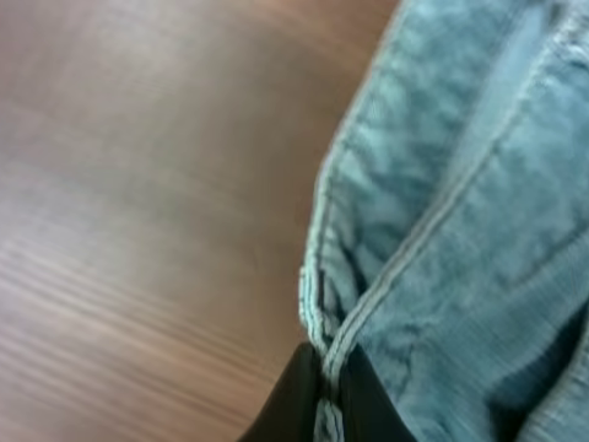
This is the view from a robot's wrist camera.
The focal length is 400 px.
point <163, 143> z-depth - 161 millimetres.
true distance point <189, 260> to point <193, 129> - 54 millimetres.
depth reading for point <166, 155> - 162 millimetres.
range point <236, 147> to point <498, 21> - 109 millimetres.
true distance point <166, 155> to point <163, 143> - 5 millimetres.
point <236, 147> distance from viewpoint - 160 millimetres.
distance from camera to point <498, 21> - 137 millimetres.
